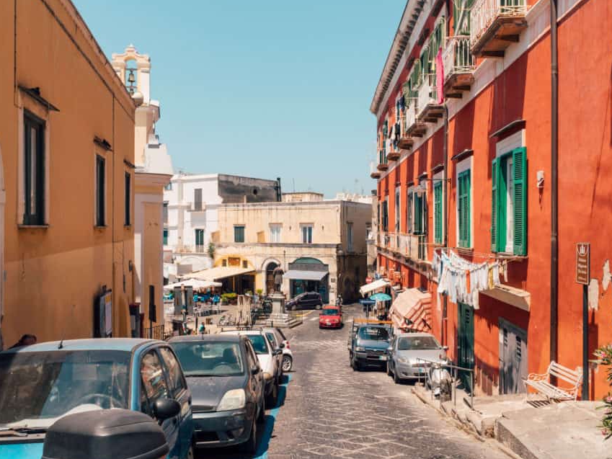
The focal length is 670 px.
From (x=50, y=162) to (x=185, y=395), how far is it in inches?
221

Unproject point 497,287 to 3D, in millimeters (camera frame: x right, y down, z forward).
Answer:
(3634, 1107, 12721)

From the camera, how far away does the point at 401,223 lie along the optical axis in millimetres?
27716

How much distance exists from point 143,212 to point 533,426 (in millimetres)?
16425

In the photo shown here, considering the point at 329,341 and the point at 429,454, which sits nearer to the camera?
the point at 429,454

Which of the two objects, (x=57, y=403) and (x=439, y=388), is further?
(x=439, y=388)

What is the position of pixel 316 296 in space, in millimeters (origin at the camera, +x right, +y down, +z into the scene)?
(751, 5007, 49902)

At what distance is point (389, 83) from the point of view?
31703mm

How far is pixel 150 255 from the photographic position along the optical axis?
22.5 metres

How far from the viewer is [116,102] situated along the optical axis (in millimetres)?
17049

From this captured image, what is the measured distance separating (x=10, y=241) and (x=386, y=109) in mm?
26504

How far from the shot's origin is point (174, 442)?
548 centimetres

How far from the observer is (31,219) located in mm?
9871

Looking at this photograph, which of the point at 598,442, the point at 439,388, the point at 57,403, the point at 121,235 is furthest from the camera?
the point at 121,235

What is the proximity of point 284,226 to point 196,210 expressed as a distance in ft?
30.8

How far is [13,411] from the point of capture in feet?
15.7

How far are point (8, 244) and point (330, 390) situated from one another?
9.29 metres

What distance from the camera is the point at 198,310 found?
43.3m

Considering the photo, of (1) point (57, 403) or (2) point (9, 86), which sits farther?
(2) point (9, 86)

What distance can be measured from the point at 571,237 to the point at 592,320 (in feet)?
4.39

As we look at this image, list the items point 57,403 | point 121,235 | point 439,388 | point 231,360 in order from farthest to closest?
point 121,235 → point 439,388 → point 231,360 → point 57,403

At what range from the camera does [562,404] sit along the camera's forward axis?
28.2 feet

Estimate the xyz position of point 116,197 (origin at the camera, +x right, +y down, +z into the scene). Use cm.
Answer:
(-477, -82, 1673)
